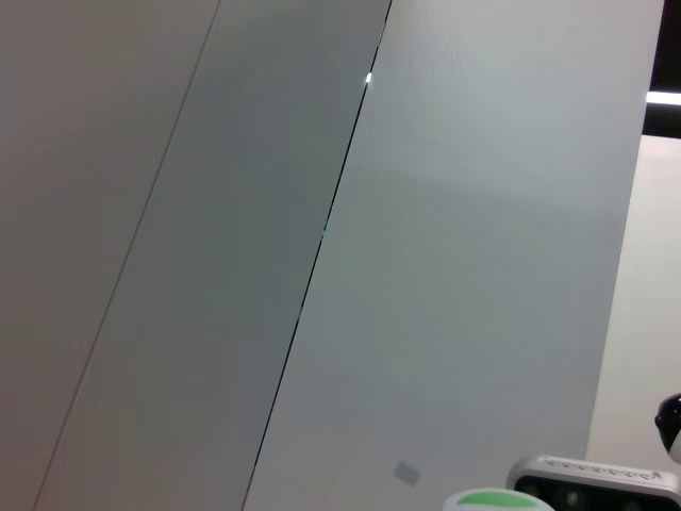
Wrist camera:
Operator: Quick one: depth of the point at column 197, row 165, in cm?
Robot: 61.0 cm.
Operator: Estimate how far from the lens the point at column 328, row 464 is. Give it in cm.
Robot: 85.1 cm.
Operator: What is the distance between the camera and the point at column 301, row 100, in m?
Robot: 0.792 m.
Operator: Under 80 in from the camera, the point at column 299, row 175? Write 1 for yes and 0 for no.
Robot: 1
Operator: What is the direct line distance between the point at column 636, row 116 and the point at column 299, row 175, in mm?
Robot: 468 mm.
